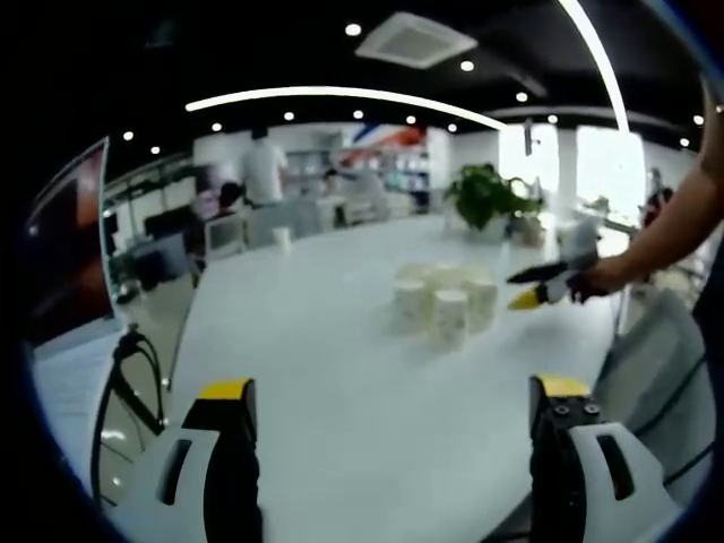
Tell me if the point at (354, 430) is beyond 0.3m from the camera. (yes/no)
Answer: no
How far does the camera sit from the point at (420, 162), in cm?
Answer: roughly 570.8cm
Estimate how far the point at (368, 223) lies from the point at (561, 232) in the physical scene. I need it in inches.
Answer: roughly 115.3in
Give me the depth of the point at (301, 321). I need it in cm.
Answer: roughly 45.9cm
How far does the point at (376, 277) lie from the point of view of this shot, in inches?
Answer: roughly 25.3in
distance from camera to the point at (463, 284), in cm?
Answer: roughly 40.9cm
